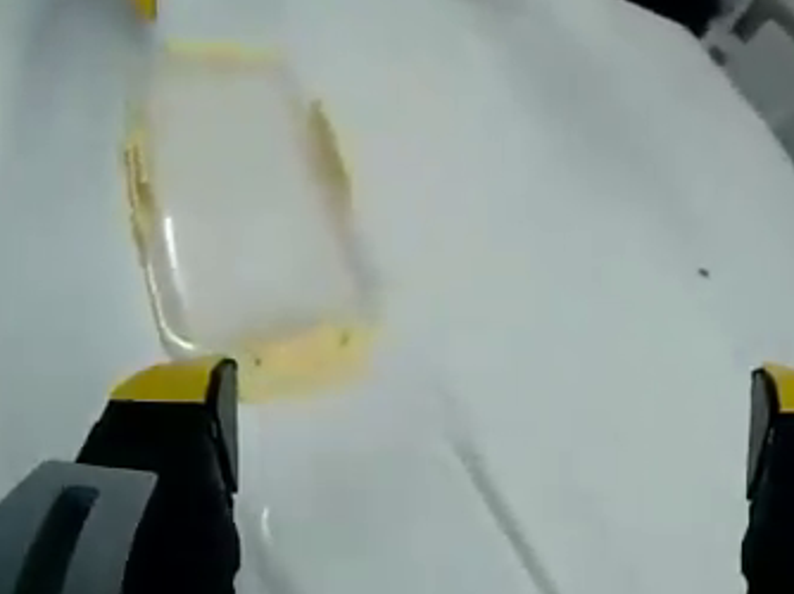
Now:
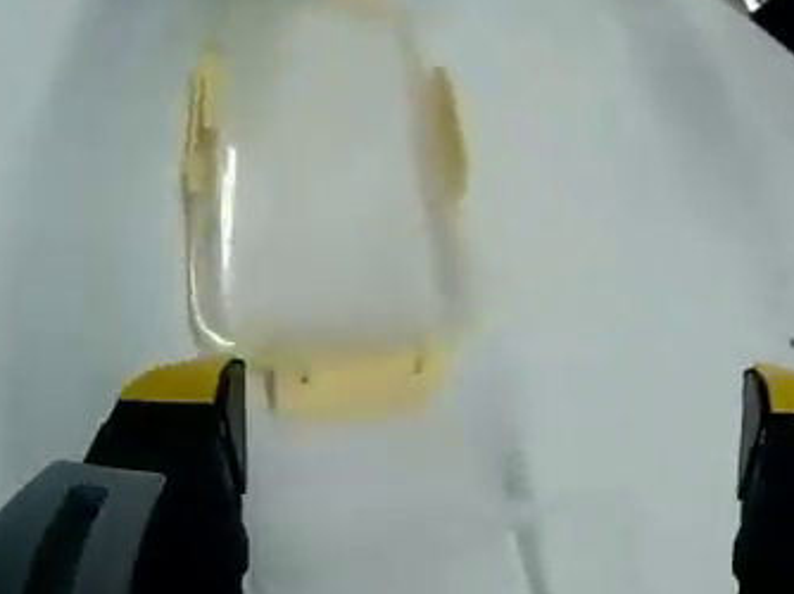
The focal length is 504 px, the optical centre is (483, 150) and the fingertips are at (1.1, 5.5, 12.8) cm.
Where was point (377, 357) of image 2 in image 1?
[308, 336]
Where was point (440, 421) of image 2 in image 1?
[378, 387]
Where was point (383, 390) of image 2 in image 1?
[320, 364]
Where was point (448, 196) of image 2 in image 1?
[339, 201]
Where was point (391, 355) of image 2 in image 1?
[318, 333]
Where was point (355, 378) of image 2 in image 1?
[295, 356]
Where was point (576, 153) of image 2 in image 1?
[454, 150]
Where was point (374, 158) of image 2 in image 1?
[278, 182]
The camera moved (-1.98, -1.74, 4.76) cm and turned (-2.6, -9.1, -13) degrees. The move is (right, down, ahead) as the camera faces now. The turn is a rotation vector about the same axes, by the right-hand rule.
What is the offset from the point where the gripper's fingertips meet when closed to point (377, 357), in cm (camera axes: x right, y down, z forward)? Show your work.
Same point in image 1: (308, 336)
Lens distortion: significant, but it mostly cancels in the depth
With the camera's turn undone = (308, 336) rotated by (2.6, 9.1, 13) degrees = (363, 270)
Disparity in y = 270 − 357 = -87 px
Pixels from centre = 270 − 150 = 120 px
Depth = (focal length × move down − pixels from centre × move ahead) / disparity = (504 × (-1.74) − 120 × 4.76) / (-87) = (-876.96 − 571.2) / (-87) = -1448.16 / (-87) = 16.6 cm
Right of the camera ≈ -3.8 cm
Down from the camera ≈ 7.4 cm
From the fingertips = (right, down, depth) − fingertips = (-3.8, 7.4, 16.6) − (1.1, 5.5, 12.8) = (-4.9, 1.9, 3.8) cm
Between the fingers? no
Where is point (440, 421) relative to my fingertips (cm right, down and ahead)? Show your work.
Same point in image 1: (378, 387)
Lens distortion: too large to triangulate
Depth ≈ 17.1 cm
Right of the camera ≈ -1.6 cm
Down from the camera ≈ 10.3 cm
From the fingertips = (right, down, depth) − fingertips = (-1.6, 10.3, 17.1) − (1.1, 5.5, 12.8) = (-2.7, 4.8, 4.3) cm
Between the fingers? no
